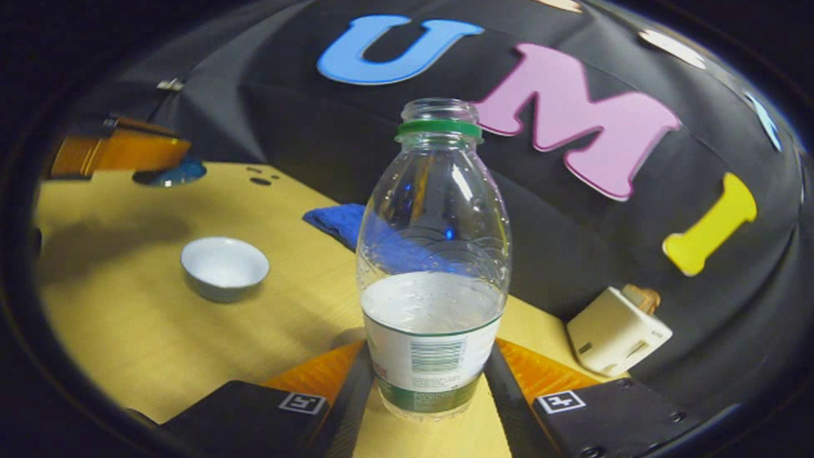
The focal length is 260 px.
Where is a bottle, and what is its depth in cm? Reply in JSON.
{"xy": [432, 240], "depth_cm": 8.8}
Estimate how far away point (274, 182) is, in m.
0.493
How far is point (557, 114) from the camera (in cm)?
33.3
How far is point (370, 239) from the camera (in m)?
0.096
